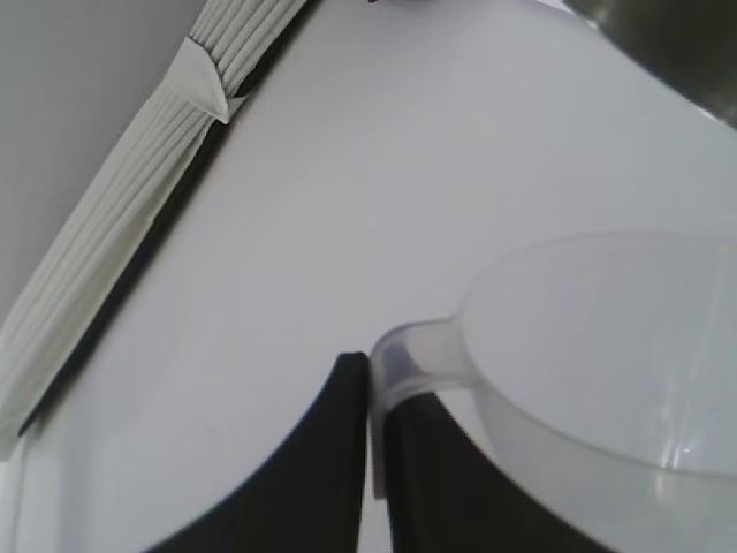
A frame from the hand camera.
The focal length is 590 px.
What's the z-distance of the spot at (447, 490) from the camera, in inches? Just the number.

2.9

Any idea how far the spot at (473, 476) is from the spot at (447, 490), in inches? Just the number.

0.2

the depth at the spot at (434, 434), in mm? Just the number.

89

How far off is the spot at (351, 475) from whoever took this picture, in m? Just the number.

0.081

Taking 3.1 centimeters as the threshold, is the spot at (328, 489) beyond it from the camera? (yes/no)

Yes.

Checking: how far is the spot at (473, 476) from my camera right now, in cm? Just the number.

7.8

